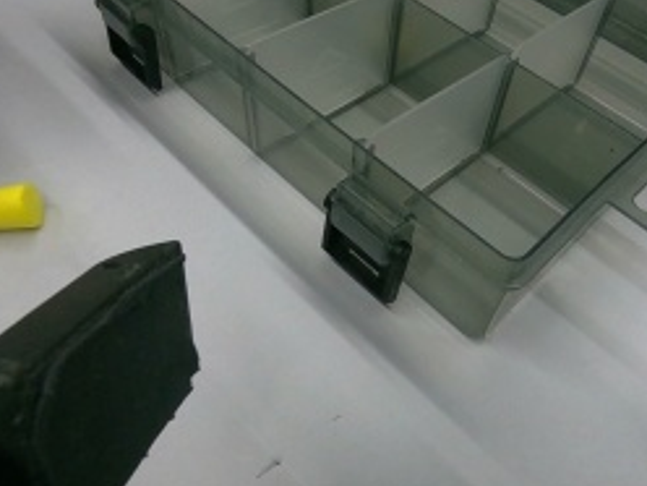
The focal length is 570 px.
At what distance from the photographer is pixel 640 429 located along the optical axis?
141mm

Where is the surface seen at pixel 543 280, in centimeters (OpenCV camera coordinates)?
(6.8, 1.2, 16.8)

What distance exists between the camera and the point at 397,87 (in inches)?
8.62

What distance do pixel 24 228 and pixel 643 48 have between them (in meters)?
0.216

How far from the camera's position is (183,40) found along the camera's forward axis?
186 millimetres

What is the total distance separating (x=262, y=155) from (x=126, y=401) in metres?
0.129

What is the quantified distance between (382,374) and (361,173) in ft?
0.175

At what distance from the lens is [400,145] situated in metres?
0.154

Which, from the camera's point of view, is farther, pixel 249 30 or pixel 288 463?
pixel 249 30

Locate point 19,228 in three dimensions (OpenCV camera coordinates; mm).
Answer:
(-85, -4, 175)

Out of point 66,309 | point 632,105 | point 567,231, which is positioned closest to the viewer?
point 66,309

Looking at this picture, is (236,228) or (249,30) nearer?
(236,228)

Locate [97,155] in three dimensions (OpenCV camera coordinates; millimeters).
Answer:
(-72, -29, 197)

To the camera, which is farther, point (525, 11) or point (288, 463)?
point (525, 11)

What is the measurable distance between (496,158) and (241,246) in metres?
0.094

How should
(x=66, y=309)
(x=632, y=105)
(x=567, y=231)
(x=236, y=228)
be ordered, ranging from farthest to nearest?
(x=632, y=105)
(x=236, y=228)
(x=567, y=231)
(x=66, y=309)

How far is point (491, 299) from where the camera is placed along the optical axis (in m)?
0.135

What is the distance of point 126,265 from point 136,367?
0.044 feet

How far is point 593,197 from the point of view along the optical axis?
5.26 inches

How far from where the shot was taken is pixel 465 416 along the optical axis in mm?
144

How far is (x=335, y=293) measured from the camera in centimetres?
16.6

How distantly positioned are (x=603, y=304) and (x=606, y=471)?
50 mm

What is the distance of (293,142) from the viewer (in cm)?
16.7
